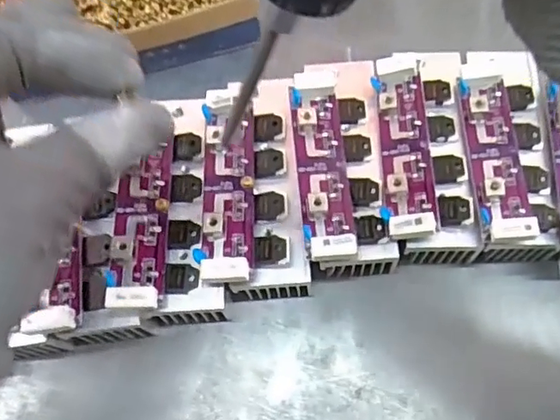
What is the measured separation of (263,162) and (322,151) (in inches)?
1.30

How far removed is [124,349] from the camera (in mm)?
311

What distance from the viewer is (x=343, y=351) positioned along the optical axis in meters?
0.297

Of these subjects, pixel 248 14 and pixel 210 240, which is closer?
pixel 210 240

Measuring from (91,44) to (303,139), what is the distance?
0.424 ft

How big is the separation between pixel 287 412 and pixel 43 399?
0.130 m

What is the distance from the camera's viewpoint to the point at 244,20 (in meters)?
0.354

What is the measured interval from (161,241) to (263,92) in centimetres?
10.4

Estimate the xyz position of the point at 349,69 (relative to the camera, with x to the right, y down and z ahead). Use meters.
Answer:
(0.041, -0.083, 0.325)

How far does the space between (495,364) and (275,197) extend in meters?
0.151

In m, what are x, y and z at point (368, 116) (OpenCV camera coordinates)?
(0.051, -0.054, 0.314)

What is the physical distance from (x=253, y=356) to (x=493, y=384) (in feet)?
0.430

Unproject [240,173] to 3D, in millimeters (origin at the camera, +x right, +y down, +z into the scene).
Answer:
(-21, -19, 298)

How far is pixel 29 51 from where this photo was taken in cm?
18.4

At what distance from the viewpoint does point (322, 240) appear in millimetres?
269

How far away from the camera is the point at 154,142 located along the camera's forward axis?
20.2cm

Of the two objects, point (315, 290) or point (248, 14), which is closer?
point (315, 290)

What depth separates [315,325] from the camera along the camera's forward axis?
0.304 m

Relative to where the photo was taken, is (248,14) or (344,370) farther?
(248,14)

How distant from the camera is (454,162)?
0.292 m

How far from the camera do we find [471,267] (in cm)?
31.1
